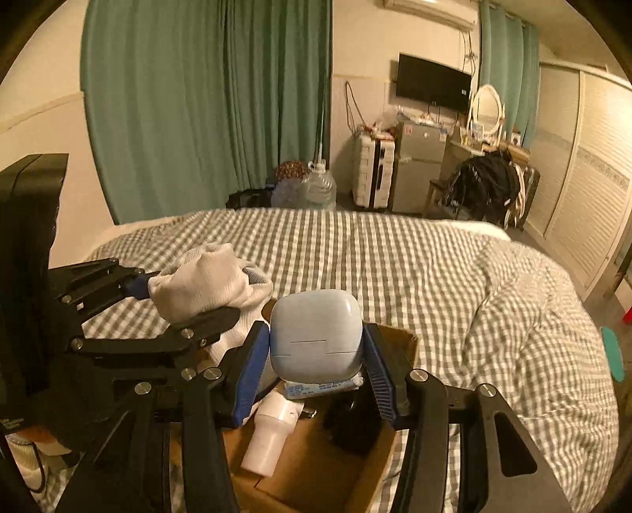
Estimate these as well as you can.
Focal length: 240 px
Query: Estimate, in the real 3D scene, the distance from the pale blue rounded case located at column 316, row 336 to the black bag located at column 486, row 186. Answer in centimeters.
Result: 139.4 centimeters
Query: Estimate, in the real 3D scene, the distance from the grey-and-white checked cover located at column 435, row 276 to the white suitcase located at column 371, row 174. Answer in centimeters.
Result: 155.0 centimeters
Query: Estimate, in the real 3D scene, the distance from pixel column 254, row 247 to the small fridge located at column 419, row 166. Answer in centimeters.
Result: 175.6 centimeters
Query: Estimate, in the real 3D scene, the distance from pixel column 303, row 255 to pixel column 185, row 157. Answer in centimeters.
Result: 126.7 centimeters
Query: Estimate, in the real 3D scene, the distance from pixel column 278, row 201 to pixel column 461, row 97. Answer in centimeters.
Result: 197.5 centimeters
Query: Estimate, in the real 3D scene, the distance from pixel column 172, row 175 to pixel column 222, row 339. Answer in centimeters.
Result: 137.1 centimeters
